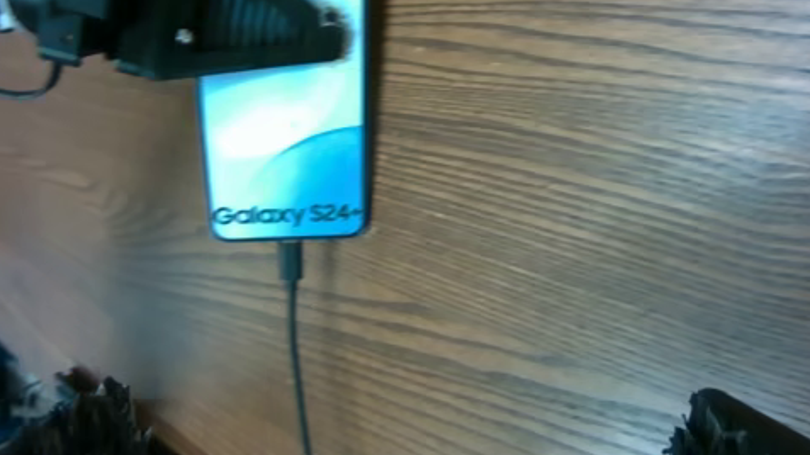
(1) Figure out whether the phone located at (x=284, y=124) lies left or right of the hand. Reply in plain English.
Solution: With the gripper as reference, the phone located at (x=284, y=124) sits to the left.
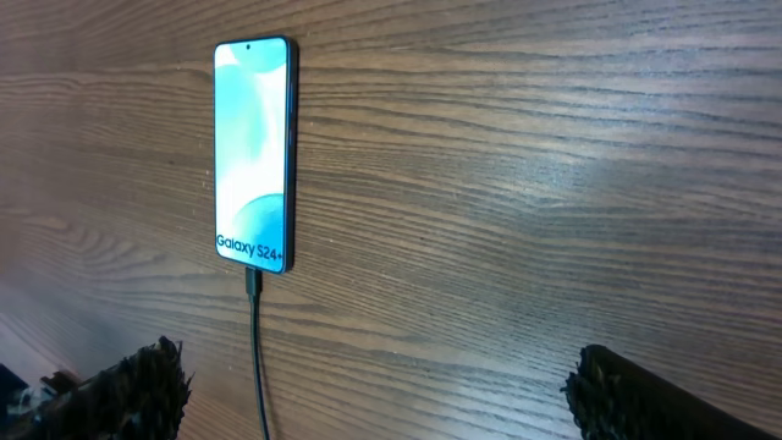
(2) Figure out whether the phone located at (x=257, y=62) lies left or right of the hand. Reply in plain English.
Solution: With the gripper as reference, the phone located at (x=257, y=62) sits to the left.
